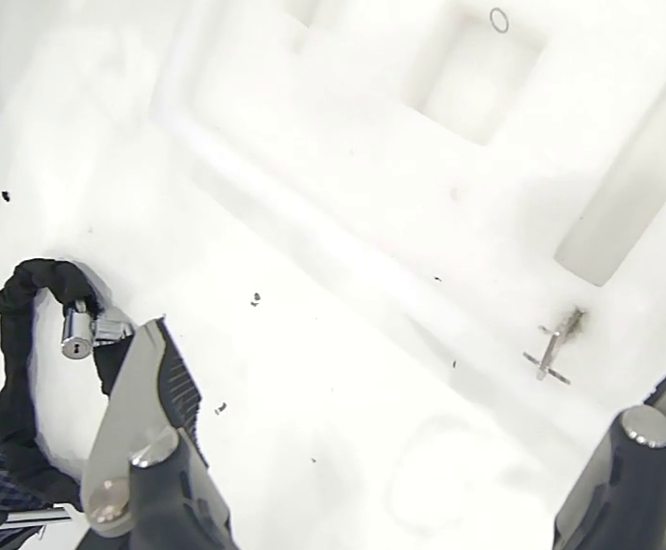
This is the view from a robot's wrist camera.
> What's the 3D distance the spot at (640,67) to the small metal key at (551,350)?
11.5 centimetres
> Work out how far the small metal key at (551,350) is from the camera's viewpoint.
16.9 centimetres
> Between the spot at (483,264) and the spot at (393,483), how far is it?
14.2 centimetres
> How far does the spot at (585,292) lie from the point of view of this shot?
16.6 centimetres
> How far would I have to move to get from the spot at (222,351) to the spot at (610,7) in a straight line?
28.8 centimetres
> What depth does the camera see the spot at (222,351) at?
32.0 centimetres
> Would the spot at (483,264) be farther from the viewpoint than the spot at (393,483)? (Y/N)
N
